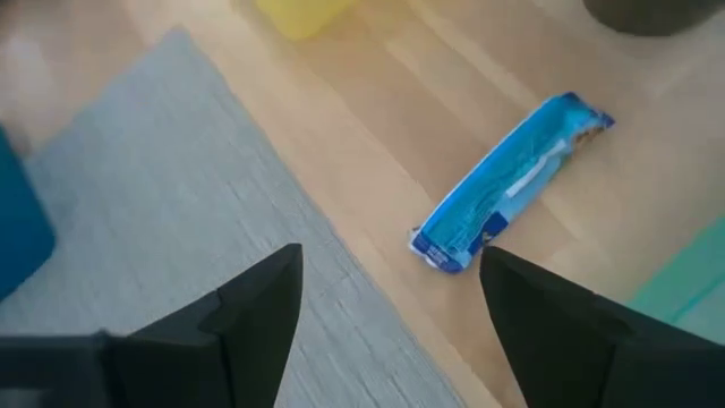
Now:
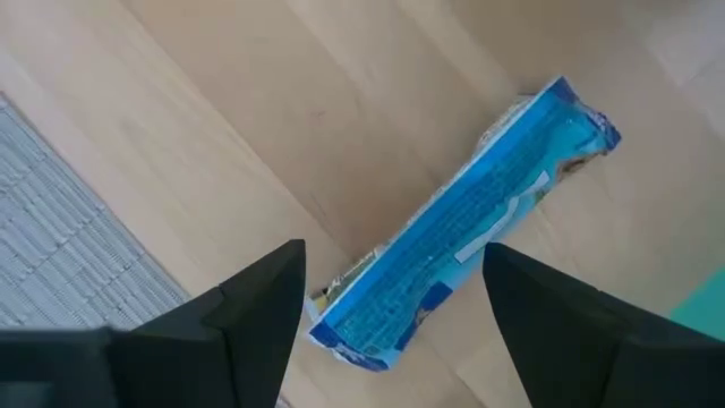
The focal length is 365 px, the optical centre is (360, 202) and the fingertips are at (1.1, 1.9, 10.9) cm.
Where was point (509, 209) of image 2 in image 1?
[540, 161]
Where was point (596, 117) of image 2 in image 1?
[595, 109]
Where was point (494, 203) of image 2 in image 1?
[528, 157]
